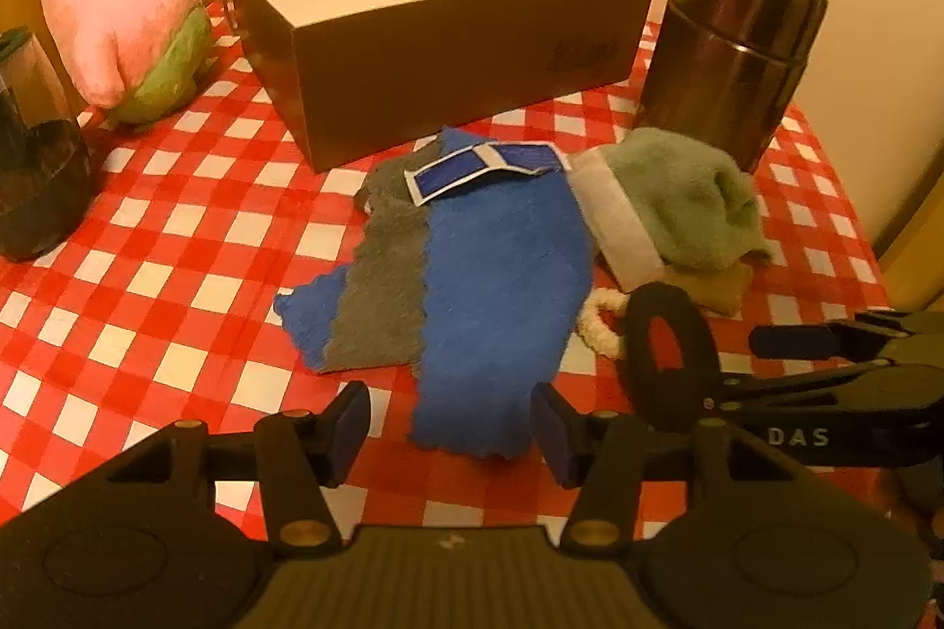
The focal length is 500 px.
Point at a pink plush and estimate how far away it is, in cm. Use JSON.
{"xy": [112, 21], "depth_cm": 29.4}
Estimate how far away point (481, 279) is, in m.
0.24
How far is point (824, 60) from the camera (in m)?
0.54
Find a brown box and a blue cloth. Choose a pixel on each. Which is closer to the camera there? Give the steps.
Brown box: pixel (377, 36), depth ≈ 28.7 cm
Blue cloth: pixel (510, 263), depth ≈ 23.9 cm
Depths: 23.9 < 28.7
Answer: blue cloth
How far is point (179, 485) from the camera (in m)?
0.07
